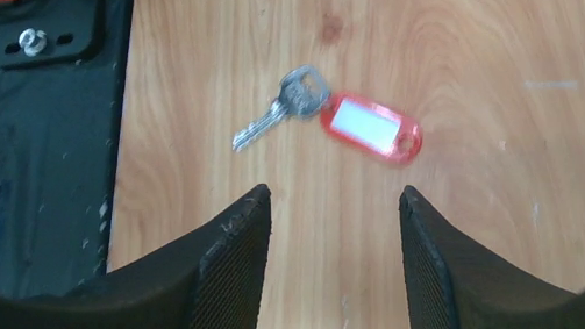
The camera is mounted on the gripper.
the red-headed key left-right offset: 9 mm right
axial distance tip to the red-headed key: 70 mm
